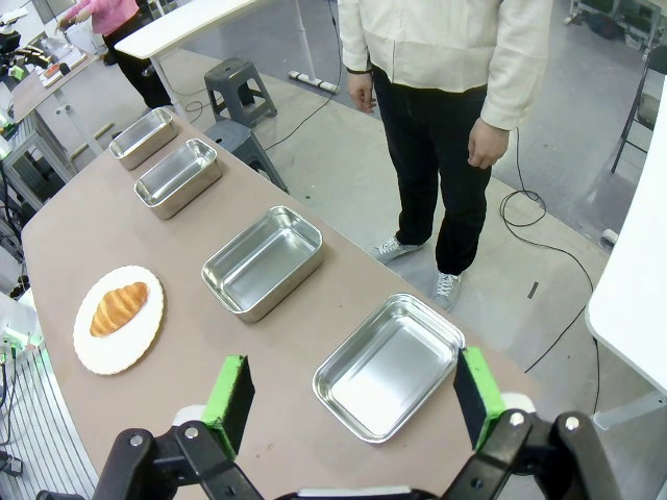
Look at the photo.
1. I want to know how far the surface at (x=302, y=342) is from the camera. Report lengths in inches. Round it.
22 in.
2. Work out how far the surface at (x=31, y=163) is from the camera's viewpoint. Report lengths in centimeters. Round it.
196 cm.
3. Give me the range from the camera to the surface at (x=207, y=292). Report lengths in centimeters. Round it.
62 cm.
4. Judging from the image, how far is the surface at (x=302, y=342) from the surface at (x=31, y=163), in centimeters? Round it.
263 cm.
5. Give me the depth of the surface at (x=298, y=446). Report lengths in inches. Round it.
18 in.
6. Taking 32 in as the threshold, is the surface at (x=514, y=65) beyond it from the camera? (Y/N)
N.
